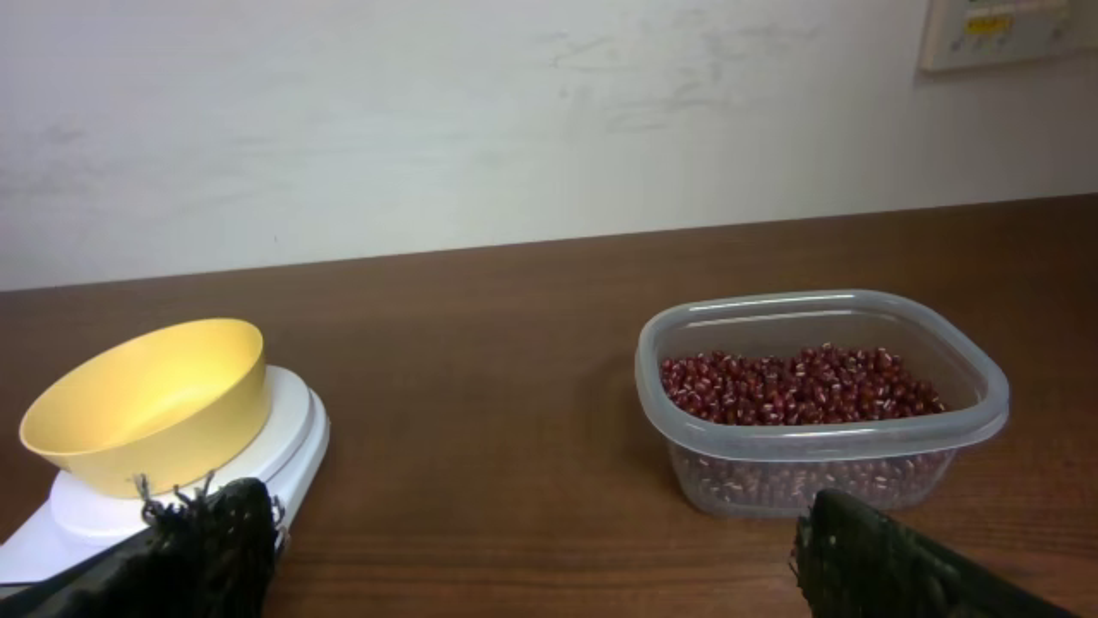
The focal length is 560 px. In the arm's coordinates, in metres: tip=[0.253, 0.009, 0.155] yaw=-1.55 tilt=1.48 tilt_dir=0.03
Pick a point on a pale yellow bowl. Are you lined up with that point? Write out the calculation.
Pale yellow bowl: pixel (158, 409)
Spot straight below the gripper: below the image
Error right in the image ≈ -0.265 m
Error up in the image ≈ 0.209 m
Image right, in the arm's axes = (cos(yaw), sin(yaw)) = (cos(-1.55), sin(-1.55)) = (0.021, -1.000)
Image up, in the arm's axes = (-sin(yaw), cos(yaw)) = (1.000, 0.021)
Move = error right × image right + error up × image up = -0.265 × (0.021, -1.000) + 0.209 × (1.000, 0.021) = (0.203, 0.269) m
New position = tip + move = (0.253, 0.009) + (0.203, 0.269) = (0.456, 0.278) m
Length of the move = √(0.203² + 0.269²) = 0.337 m
Lined up (within 0.02 m)? 0.337 ≥ 0.02, so no
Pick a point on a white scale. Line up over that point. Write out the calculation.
White scale: pixel (86, 521)
Spot straight below the gripper: below the image
Error right in the image ≈ -0.257 m
Error up in the image ≈ 0.128 m
Image right, in the arm's axes = (cos(yaw), sin(yaw)) = (cos(-1.55), sin(-1.55)) = (0.021, -1.000)
Image up, in the arm's axes = (-sin(yaw), cos(yaw)) = (1.000, 0.021)
Move = error right × image right + error up × image up = -0.257 × (0.021, -1.000) + 0.128 × (1.000, 0.021) = (0.123, 0.260) m
New position = tip + move = (0.253, 0.009) + (0.123, 0.260) = (0.376, 0.269) m
Length of the move = √(0.123² + 0.260²) = 0.288 m
Lined up to begin with (within 0.02 m)? 0.288 ≥ 0.02, so no
